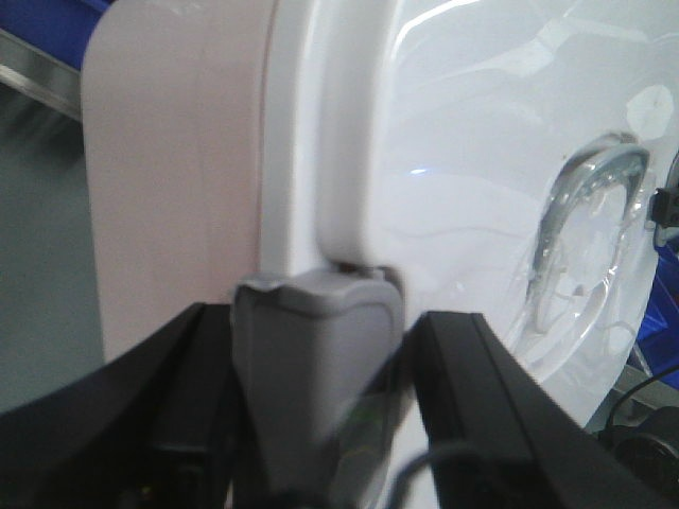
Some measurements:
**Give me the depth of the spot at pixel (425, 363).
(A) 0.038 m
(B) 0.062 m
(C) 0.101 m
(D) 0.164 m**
C

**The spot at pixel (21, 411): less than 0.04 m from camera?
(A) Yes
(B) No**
B

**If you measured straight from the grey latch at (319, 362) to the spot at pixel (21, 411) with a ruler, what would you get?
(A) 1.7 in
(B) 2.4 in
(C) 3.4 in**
A

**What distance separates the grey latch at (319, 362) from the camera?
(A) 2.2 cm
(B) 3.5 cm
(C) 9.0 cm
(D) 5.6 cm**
C

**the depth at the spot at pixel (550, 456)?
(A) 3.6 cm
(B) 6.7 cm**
B

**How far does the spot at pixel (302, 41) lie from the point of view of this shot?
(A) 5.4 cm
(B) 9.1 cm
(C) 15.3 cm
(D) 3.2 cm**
B

